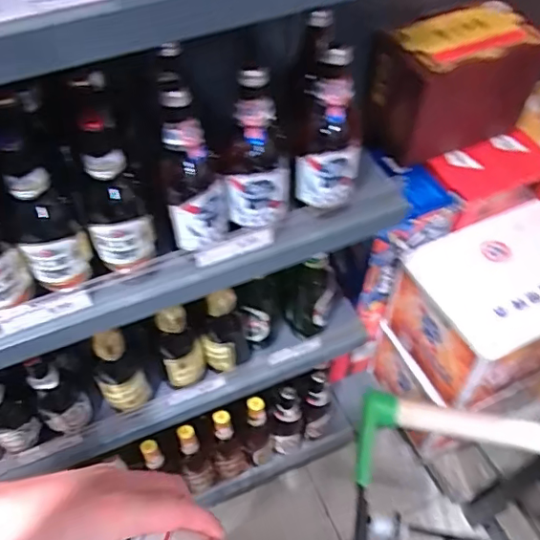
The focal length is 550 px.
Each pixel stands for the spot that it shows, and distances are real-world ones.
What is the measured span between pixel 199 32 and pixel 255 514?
4.320 feet

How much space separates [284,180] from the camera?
66.4 centimetres

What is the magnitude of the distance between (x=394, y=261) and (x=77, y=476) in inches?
32.96

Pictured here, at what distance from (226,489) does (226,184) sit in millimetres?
891

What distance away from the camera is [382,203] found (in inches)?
29.57

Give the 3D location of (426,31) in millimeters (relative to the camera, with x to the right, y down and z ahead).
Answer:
(284, -434, 1023)

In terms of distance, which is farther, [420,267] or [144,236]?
[420,267]

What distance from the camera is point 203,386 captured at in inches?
38.31

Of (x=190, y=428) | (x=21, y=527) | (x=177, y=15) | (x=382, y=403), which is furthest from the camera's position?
(x=190, y=428)

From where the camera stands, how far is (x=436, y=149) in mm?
1096

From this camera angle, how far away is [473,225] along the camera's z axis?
1109mm

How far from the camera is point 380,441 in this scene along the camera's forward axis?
145.7 centimetres

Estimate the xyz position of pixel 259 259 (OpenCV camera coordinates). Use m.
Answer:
(-0.014, -0.014, 0.717)

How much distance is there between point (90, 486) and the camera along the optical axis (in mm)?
353

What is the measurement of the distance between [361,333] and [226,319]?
0.285 metres

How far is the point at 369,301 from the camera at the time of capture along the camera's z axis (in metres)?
1.200

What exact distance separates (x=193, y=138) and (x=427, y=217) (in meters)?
0.600

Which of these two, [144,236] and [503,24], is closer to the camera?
[144,236]

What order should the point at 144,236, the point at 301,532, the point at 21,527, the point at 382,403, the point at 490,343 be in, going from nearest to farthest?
the point at 21,527, the point at 382,403, the point at 144,236, the point at 490,343, the point at 301,532

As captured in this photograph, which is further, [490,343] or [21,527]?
[490,343]

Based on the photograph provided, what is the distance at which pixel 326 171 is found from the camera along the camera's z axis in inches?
26.97

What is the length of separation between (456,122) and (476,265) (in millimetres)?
272

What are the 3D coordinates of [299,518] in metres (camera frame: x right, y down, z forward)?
(0.078, 0.655, 1.452)
